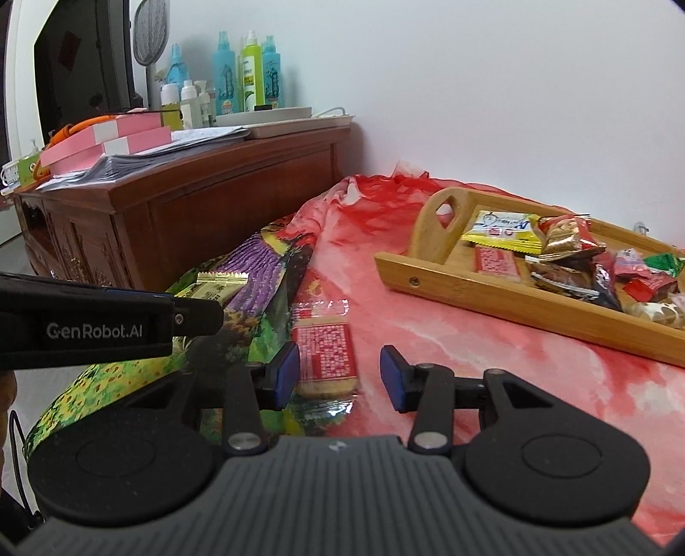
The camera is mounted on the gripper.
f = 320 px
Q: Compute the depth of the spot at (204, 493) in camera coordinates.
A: About 1.6 inches
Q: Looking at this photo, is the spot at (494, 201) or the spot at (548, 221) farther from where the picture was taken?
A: The spot at (494, 201)
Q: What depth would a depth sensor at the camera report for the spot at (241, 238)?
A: About 15.4 inches
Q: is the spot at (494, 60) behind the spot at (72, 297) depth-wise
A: Yes
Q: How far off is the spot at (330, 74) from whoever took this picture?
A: About 23.4 inches
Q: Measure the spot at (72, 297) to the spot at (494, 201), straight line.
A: About 16.9 inches
